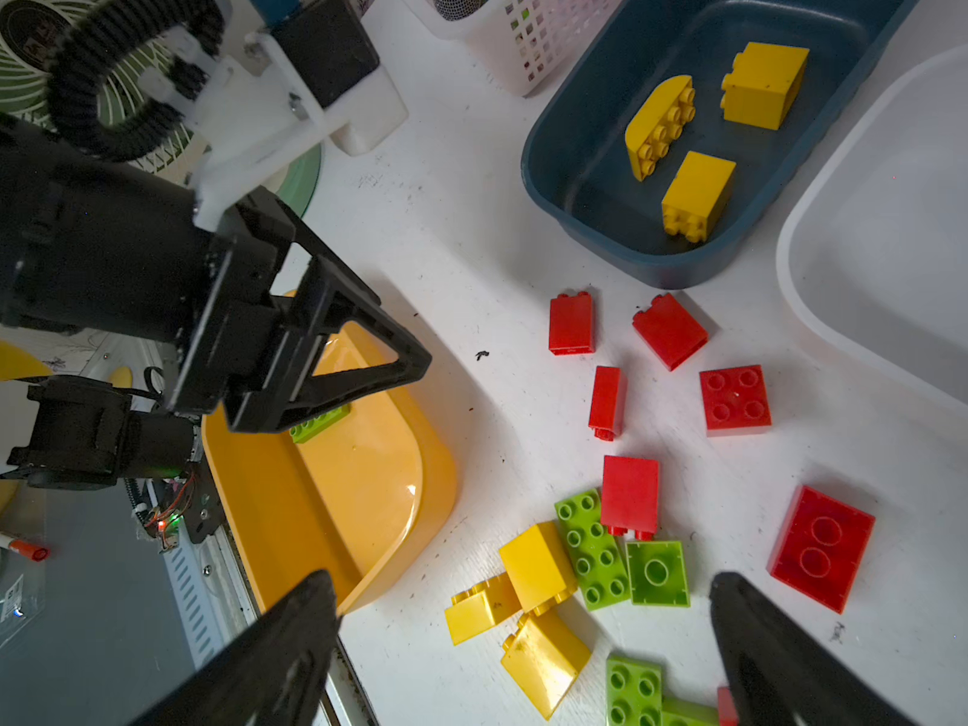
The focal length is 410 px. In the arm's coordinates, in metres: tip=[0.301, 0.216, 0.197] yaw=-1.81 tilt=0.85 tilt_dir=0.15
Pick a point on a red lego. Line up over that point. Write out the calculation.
Red lego: at (820, 548)
Where the gripper would land: (624, 537)
Gap right in the image ~ 0.099 m
Gap up in the image ~ -0.002 m
Image right, in the arm's axes = (cos(yaw), sin(yaw)) = (cos(-1.81), sin(-1.81)) = (-0.237, -0.972)
Image up, in the arm's axes = (-sin(yaw), cos(yaw)) = (0.972, -0.237)
Move = gap right * image right + gap up * image up = 0.099 * (-0.237, -0.972) + (-0.002) * (0.972, -0.237) = (-0.025, -0.096) m
New position = tip + move = (0.301, 0.216) + (-0.025, -0.096) = (0.276, 0.120) m
Distance to move = sqrt((-0.025)**2 + (-0.096)**2) = 0.099 m
Lined up already (within 0.02 m)? 0.099 >= 0.02, so no
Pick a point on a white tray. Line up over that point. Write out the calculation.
White tray: at (937, 238)
Where the gripper would land: (624, 537)
Gap right in the image ~ 0.186 m
Gap up in the image ~ 0.156 m
Image right, in the arm's axes = (cos(yaw), sin(yaw)) = (cos(-1.81), sin(-1.81)) = (-0.237, -0.972)
Image up, in the arm's axes = (-sin(yaw), cos(yaw)) = (0.972, -0.237)
Move = gap right * image right + gap up * image up = 0.186 * (-0.237, -0.972) + 0.156 * (0.972, -0.237) = (0.108, -0.218) m
New position = tip + move = (0.301, 0.216) + (0.108, -0.218) = (0.409, -0.002) m
Distance to move = sqrt(0.108**2 + (-0.218)**2) = 0.243 m
Lined up already (within 0.02 m)? 0.243 >= 0.02, so no
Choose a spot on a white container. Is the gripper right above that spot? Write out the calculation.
White container: at (521, 36)
Where the gripper would land: (624, 537)
Gap right in the image ~ -0.054 m
Gap up in the image ~ 0.370 m
Image right, in the arm's axes = (cos(yaw), sin(yaw)) = (cos(-1.81), sin(-1.81)) = (-0.237, -0.972)
Image up, in the arm's axes = (-sin(yaw), cos(yaw)) = (0.972, -0.237)
Move = gap right * image right + gap up * image up = -0.054 * (-0.237, -0.972) + 0.370 * (0.972, -0.237) = (0.372, -0.035) m
New position = tip + move = (0.301, 0.216) + (0.372, -0.035) = (0.673, 0.181) m
Distance to move = sqrt(0.372**2 + (-0.035)**2) = 0.374 m
Lined up (within 0.02 m)? 0.374 >= 0.02, so no
